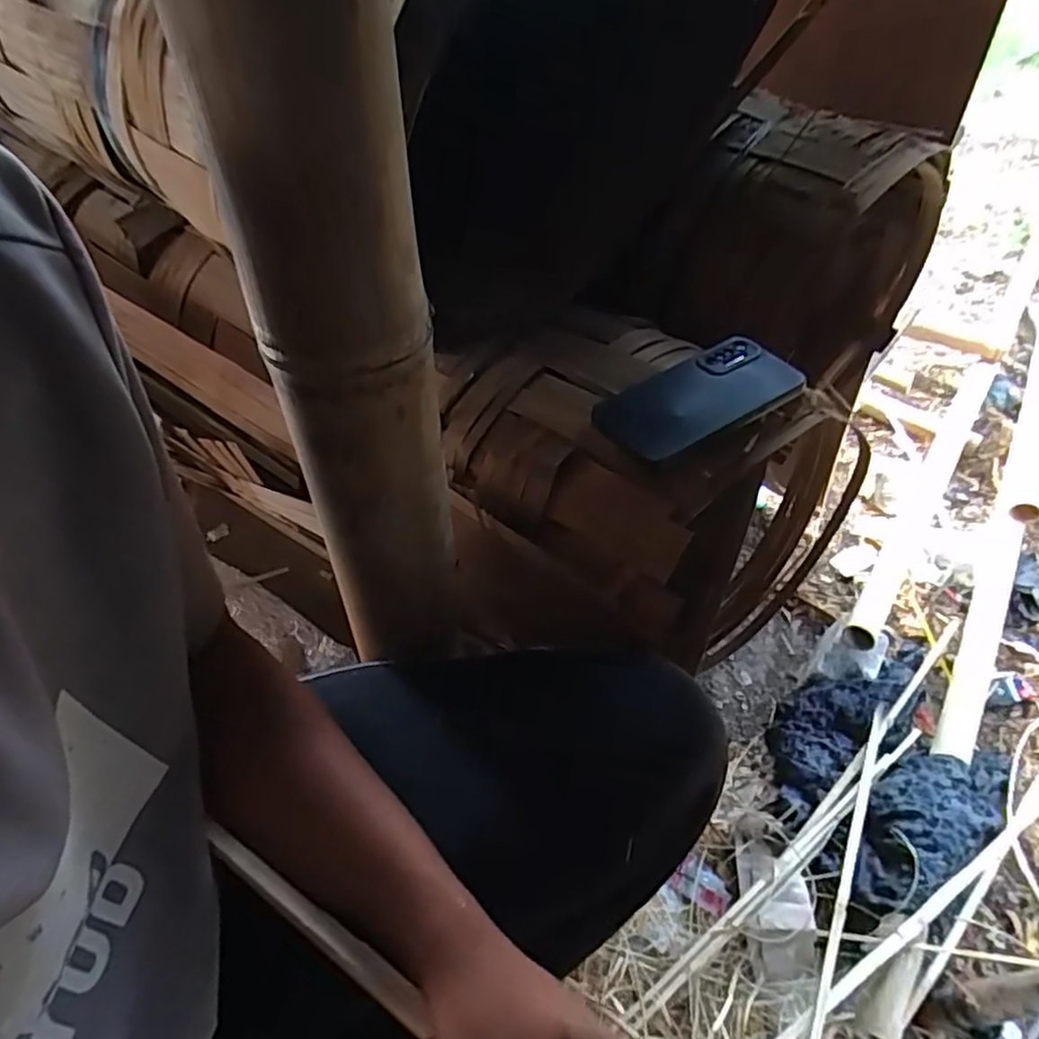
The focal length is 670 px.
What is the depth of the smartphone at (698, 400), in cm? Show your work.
Edge pixels: (613, 443), (783, 360)
Actual size parallel to the image plane ≈ 14.4 cm
Apparent size = √((783 - 613)² + (443 - 360)²) = 189 px
Depth = focal length × actual size / apparent size = 670 × 14.4 / 189 = 51.0 cm
